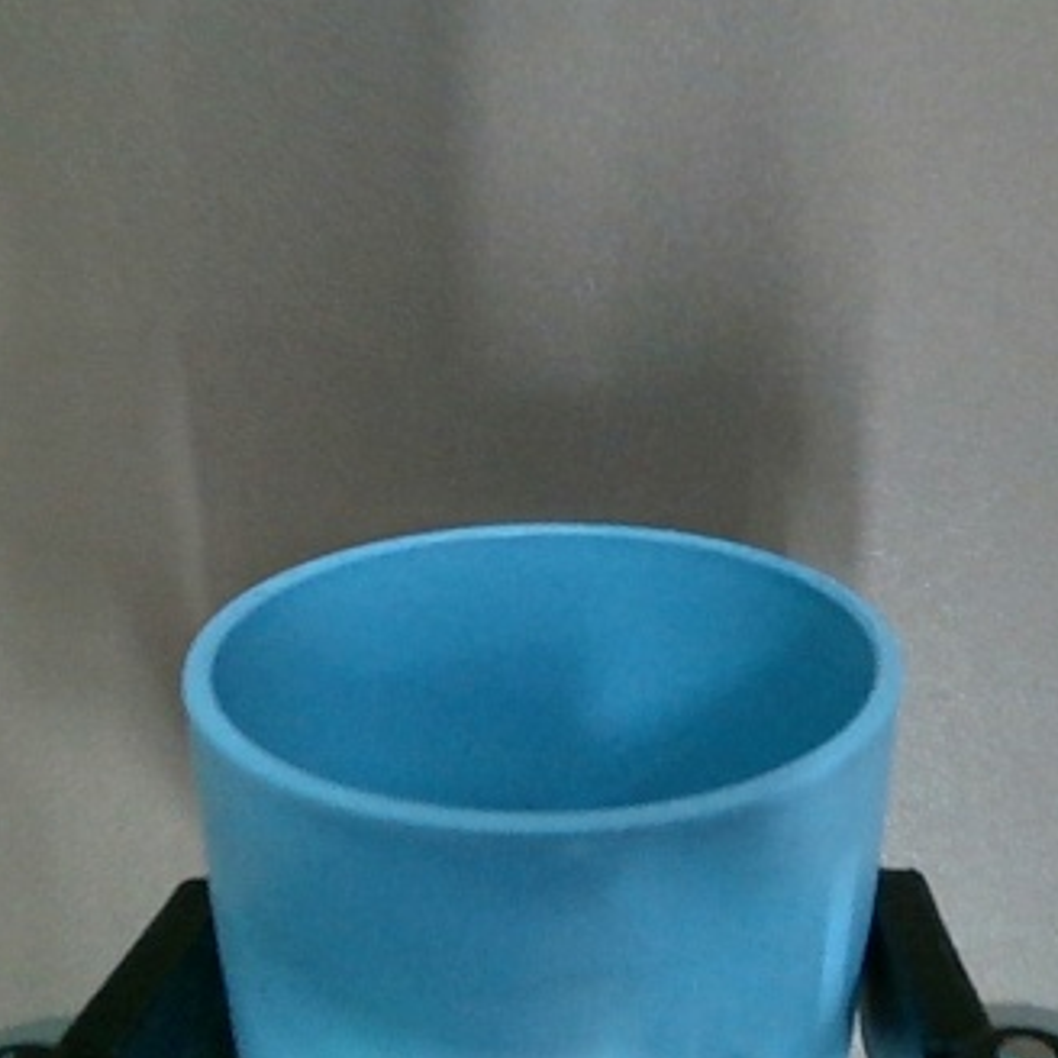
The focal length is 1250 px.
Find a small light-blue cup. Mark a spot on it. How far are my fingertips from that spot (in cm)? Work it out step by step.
Where the fingertips would meet: at (554, 917), depth ≈ 16.4 cm
Small light-blue cup: at (546, 778), depth ≈ 17.6 cm
Forward = object depth − fingertip depth = 17.6 − 16.4 = 1.2 cm
Right of the fingertips ≈ -0.2 cm
Down from the fingertips ≈ -1.5 cm
Distance = √(forward² + right² + down²) = √(1.2² + (-0.2)² + (-1.5)²) = 1.9 cm
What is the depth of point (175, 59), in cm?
16.0
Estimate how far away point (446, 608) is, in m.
0.170
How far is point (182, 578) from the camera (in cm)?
17.1
